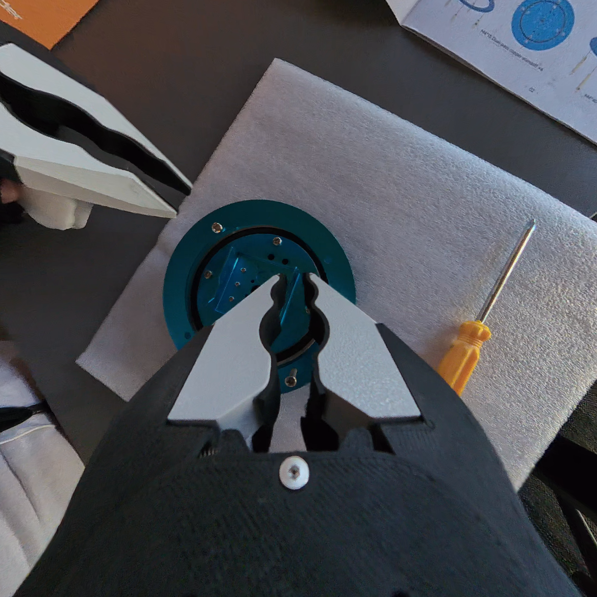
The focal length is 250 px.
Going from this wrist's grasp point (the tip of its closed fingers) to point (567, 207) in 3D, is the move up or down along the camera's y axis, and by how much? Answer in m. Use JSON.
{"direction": "up", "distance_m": 0.047}

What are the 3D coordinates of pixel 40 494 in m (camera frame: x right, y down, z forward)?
(-0.188, 0.143, 0.183)

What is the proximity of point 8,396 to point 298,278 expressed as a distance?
243 millimetres

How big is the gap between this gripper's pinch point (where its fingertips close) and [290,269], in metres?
0.006

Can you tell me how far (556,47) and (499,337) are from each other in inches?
8.06

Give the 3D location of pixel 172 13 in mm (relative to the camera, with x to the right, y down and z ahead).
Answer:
(-106, -238, 210)

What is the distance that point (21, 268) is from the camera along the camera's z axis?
0.21 meters

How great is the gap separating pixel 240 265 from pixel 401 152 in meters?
0.14

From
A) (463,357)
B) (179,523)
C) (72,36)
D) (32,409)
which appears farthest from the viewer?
(72,36)

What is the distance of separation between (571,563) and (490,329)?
118.2cm

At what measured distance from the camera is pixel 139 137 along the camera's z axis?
14.5 centimetres

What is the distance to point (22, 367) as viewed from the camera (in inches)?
8.47

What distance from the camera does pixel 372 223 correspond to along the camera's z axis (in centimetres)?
17.8

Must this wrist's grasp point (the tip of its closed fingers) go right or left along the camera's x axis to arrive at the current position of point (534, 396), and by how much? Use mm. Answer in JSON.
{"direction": "right", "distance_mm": 154}

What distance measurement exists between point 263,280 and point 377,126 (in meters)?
0.14

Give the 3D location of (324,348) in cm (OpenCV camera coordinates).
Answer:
(0.9, 1.7, 8.5)

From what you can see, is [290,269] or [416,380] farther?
[290,269]

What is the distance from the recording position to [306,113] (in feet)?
0.62

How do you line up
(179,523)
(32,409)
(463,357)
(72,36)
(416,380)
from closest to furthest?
(179,523) < (416,380) < (463,357) < (32,409) < (72,36)

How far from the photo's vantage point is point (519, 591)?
3.7 cm

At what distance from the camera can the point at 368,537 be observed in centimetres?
4.2

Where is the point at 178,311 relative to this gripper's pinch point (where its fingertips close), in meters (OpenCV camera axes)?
(-0.073, 0.021, 0.004)

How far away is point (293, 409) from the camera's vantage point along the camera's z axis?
17.6cm

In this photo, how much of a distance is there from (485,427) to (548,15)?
28.6 cm

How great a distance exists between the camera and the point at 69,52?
0.22 m

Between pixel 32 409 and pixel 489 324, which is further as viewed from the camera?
pixel 32 409

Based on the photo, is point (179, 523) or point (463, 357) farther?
point (463, 357)
